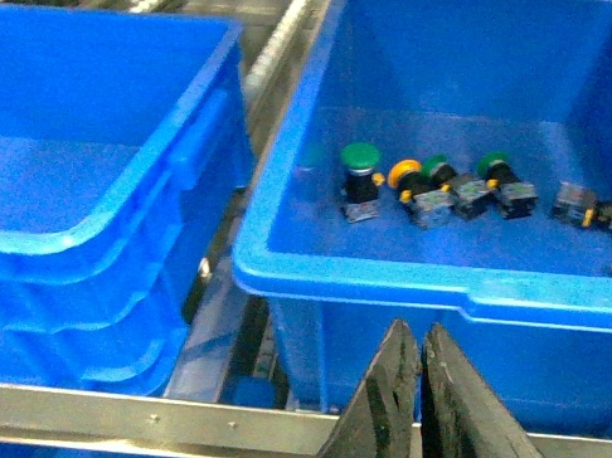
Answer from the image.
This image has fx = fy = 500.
How far ahead of the fingertips is the green button located at (360,155), measured along the gripper's pointing direction? 412mm
sideways offset the green button located at (360,155) vs gripper 21mm left
